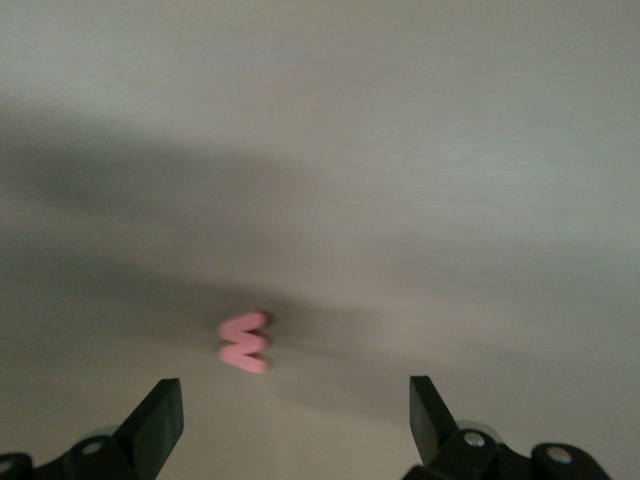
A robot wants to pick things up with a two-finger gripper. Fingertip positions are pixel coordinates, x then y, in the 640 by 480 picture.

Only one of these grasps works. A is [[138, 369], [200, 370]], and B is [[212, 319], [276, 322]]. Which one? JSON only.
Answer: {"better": "B", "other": "misses"}

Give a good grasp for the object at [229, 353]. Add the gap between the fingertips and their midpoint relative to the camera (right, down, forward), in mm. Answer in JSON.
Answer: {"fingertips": [[206, 336], [283, 338]], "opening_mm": 44, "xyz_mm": [-44, 55, 221]}

